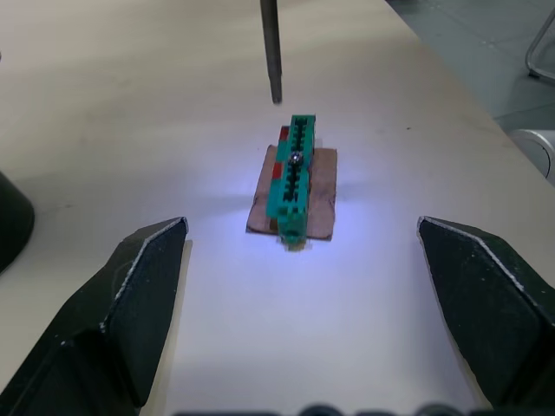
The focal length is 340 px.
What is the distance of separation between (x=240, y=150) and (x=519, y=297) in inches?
4.05

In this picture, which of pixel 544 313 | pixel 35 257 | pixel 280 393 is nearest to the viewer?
pixel 544 313

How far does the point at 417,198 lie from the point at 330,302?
4.7 centimetres

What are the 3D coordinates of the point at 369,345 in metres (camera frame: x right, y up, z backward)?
(0.024, -0.035, -0.086)

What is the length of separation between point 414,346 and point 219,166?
0.291 feet

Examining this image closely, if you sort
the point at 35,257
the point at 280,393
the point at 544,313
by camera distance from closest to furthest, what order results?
the point at 544,313 → the point at 280,393 → the point at 35,257

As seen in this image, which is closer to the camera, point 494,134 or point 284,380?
point 284,380

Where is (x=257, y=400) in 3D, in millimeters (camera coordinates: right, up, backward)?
(-5, -46, -79)

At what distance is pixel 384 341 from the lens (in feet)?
0.28

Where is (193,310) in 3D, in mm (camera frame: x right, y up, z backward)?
(-23, -29, -95)

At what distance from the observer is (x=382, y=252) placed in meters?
0.10

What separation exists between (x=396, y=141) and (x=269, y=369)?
0.09m

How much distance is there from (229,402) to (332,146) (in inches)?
3.69

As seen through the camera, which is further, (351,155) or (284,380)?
(351,155)

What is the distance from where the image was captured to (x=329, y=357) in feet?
0.28

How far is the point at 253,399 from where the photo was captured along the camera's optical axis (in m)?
0.08

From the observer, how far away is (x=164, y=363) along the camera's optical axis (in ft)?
0.28

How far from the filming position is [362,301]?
0.09 m

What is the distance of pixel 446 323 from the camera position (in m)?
0.09

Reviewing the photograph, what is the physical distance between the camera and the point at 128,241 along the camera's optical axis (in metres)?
0.07

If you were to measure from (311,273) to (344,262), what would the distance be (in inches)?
0.41

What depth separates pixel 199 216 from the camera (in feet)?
0.38
